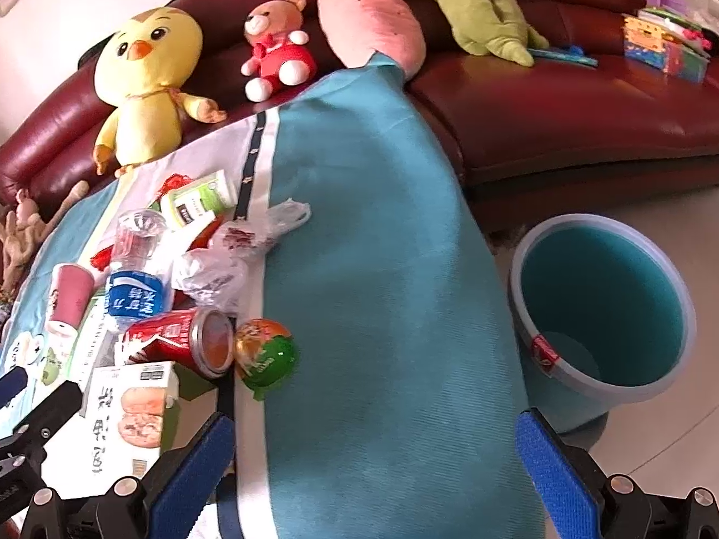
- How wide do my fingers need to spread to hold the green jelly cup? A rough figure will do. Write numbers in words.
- five centimetres
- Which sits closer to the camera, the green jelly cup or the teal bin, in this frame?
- the green jelly cup
